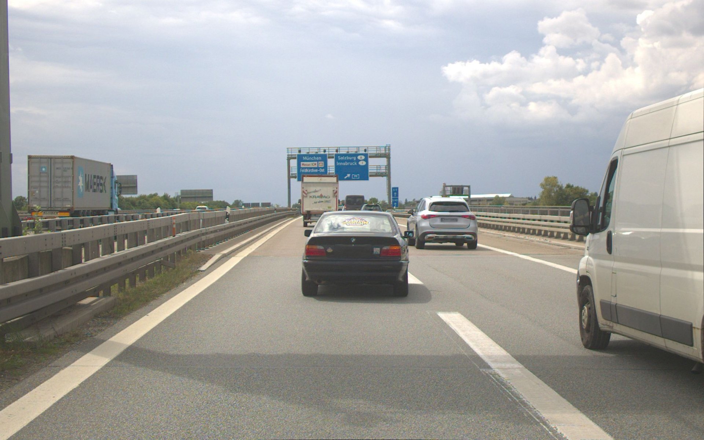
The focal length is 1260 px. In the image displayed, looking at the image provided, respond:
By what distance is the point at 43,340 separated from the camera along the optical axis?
12727mm

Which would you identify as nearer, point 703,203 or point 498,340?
point 703,203

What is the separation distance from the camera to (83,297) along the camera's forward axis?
14.3 m

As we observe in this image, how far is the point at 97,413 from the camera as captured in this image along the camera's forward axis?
29.7ft

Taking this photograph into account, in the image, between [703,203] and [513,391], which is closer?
[703,203]

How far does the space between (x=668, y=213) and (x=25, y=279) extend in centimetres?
696

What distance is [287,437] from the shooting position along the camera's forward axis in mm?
8093

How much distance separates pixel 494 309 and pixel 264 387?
8040mm

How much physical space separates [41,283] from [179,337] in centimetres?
167

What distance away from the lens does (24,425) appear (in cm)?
853

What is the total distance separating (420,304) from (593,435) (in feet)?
33.4

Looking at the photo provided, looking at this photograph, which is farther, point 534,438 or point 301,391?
point 301,391

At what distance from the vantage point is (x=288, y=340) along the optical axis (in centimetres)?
1372

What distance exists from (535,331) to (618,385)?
4368 mm

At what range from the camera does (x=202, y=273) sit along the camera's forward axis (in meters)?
26.2

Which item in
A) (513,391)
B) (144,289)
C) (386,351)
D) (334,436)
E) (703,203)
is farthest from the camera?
(144,289)

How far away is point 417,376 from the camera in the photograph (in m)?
11.0

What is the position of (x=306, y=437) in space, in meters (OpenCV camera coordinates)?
(-0.28, 1.41, 8.05)

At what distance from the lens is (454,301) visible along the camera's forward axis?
19.2 metres

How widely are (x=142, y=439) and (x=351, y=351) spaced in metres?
4.88

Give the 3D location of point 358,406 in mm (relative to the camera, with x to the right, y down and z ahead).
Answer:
(66, 1408, 9348)

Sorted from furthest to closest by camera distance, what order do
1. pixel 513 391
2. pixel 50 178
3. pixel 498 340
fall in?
pixel 50 178 → pixel 498 340 → pixel 513 391

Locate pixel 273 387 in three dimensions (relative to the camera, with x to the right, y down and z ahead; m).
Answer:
(-0.62, 1.40, 10.31)
